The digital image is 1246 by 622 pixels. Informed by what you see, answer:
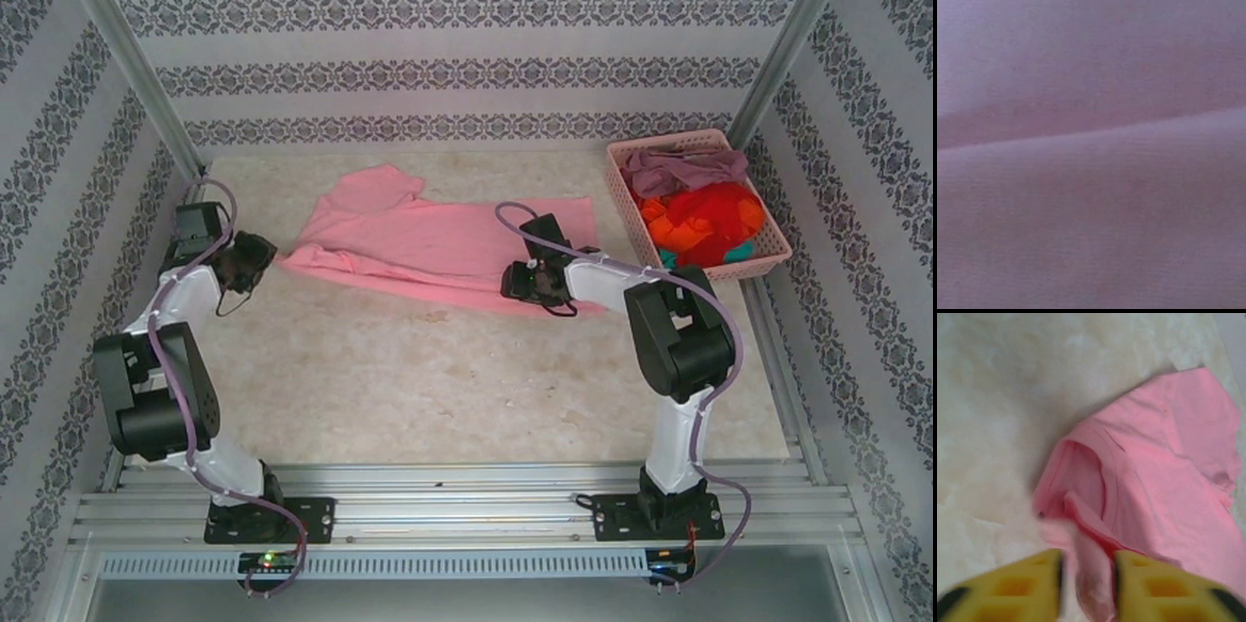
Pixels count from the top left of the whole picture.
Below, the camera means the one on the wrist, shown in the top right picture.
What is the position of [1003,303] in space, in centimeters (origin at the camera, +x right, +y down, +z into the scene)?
(-1.4, 2.4, 9.6)

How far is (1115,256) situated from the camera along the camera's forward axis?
0.09m

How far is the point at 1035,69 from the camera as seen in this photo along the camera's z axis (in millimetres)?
99

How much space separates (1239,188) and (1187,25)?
0.086ft

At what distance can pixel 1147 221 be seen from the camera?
93mm

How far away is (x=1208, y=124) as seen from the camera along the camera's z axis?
0.09m

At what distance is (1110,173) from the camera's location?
0.308 feet

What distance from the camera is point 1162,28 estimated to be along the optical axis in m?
0.10

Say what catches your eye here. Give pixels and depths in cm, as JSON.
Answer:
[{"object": "cloth", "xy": [1052, 110], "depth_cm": 9.8}]

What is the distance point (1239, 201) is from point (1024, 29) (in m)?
0.04

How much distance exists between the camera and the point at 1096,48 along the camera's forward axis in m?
0.10

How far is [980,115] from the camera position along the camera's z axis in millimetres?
101

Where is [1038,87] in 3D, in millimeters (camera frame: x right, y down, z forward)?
(-9, -11, 99)

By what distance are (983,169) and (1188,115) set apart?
0.03 m

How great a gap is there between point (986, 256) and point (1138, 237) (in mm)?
25
